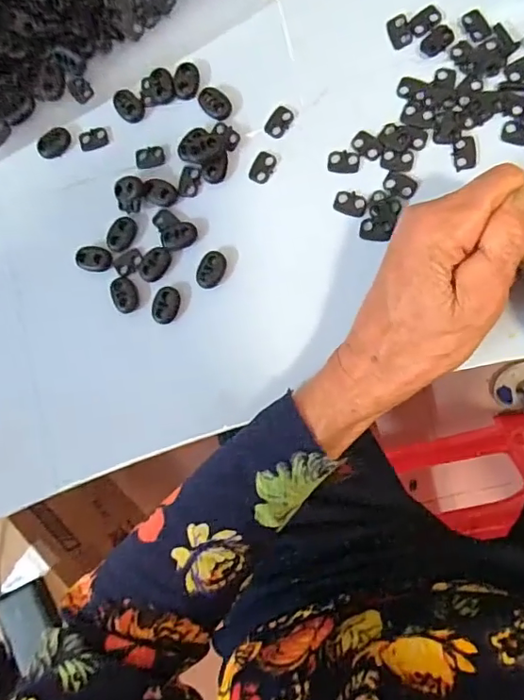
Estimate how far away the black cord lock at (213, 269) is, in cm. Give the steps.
Edges: (211, 250), (211, 288)
Real size ≈ 2.2 cm
Size in pixels = 288 - 250 = 38 px
Focal length ≈ 540 px
Distance from the camera = focal length · real size / size in pixels = 540 · 2.2 / 38 = 31.3 cm
